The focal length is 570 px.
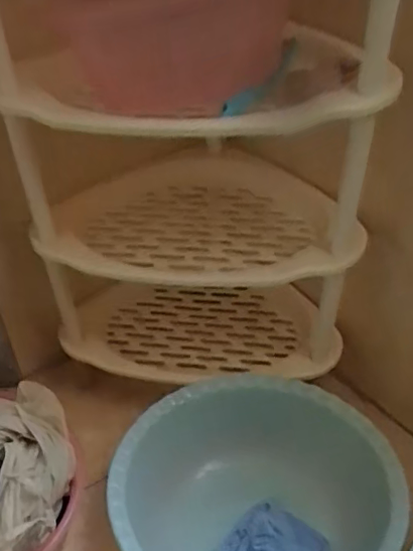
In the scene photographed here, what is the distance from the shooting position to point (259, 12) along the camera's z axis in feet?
2.217

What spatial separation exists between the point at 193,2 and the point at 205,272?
31.1 centimetres

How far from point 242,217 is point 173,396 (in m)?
0.295

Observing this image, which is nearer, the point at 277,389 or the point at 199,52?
the point at 199,52

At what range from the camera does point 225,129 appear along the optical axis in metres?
0.669

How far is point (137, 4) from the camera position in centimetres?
59.0

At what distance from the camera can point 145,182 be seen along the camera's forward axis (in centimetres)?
96.7

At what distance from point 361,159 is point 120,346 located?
47.7cm

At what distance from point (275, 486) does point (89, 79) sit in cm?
58.1

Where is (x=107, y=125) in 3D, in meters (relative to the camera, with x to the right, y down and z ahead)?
(-0.109, -0.151, 0.671)

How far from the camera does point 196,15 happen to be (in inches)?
24.69

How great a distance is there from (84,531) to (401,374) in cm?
61.1

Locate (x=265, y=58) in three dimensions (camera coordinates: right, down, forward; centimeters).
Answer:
(6.6, -23.9, 76.6)

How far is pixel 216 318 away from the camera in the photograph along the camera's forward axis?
40.58 inches

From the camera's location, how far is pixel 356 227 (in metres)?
0.754

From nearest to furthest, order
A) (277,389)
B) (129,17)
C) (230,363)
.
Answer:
(129,17) → (277,389) → (230,363)

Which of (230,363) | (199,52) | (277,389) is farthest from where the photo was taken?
(230,363)

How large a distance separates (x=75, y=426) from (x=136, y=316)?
0.231m

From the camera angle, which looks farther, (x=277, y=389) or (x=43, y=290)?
(x=43, y=290)

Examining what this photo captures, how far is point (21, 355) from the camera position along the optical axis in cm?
106.1

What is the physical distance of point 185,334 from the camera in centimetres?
100.1

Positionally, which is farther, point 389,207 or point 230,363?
point 230,363

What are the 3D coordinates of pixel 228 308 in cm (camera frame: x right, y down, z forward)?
(3.8, 6.8, 105.0)
